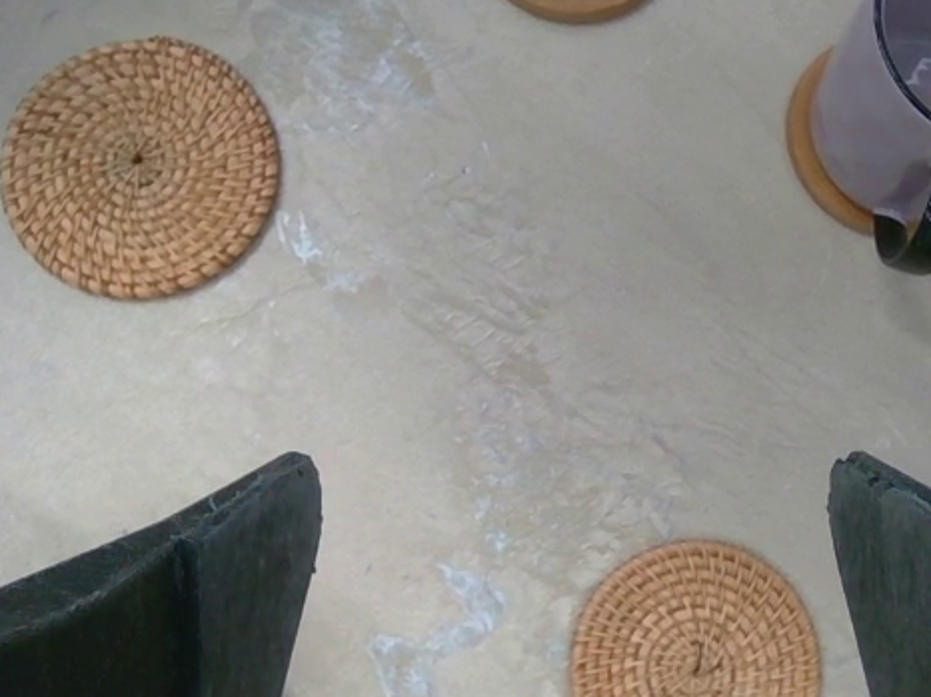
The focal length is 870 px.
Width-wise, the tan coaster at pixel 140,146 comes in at 106 millimeters.
